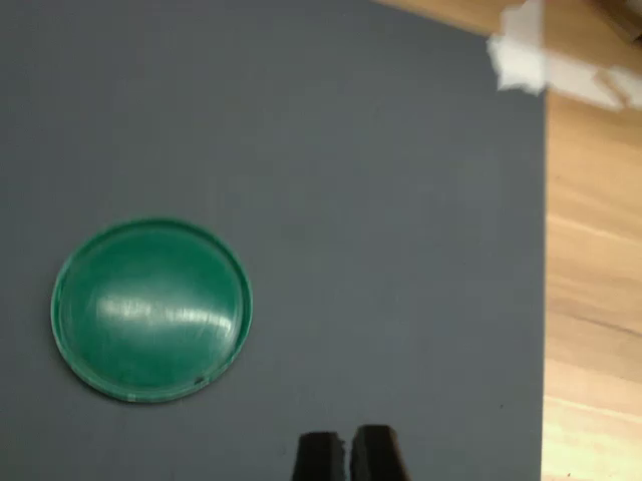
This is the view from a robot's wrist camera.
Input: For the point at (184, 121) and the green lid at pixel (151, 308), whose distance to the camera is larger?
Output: The point at (184, 121)
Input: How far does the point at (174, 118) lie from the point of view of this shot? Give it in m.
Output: 0.332 metres
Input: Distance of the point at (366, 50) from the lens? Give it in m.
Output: 0.390 metres
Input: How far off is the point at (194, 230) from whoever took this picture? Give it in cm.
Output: 30.0 centimetres
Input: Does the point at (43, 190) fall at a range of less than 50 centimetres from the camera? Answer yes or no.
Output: Yes
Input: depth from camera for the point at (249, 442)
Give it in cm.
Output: 27.0 centimetres
